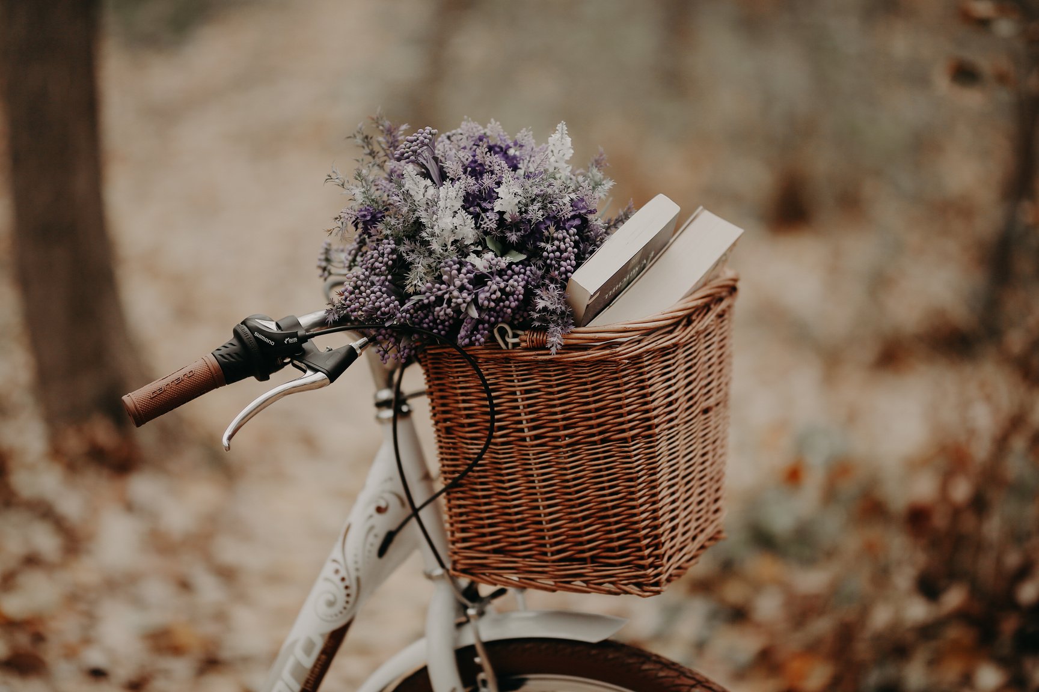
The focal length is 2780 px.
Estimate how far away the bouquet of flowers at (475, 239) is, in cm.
297.6
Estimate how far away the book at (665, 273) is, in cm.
305.6
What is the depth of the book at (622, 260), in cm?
298.2
